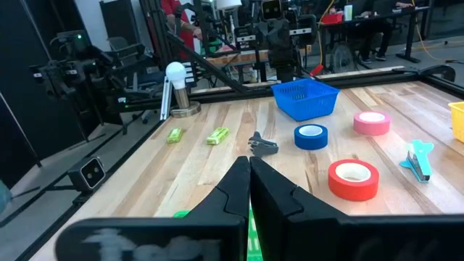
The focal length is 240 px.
With pixel rows counted downward from the top edge, which has the smaller row number, the pink tape roll at (371, 120) or the red tape roll at (353, 175)?
A: the red tape roll
B: the pink tape roll
B: the pink tape roll
Which side of the frame should the arm head for if it wants to touch the red tape roll at (353, 175): left or right?
A: left
B: right
B: right
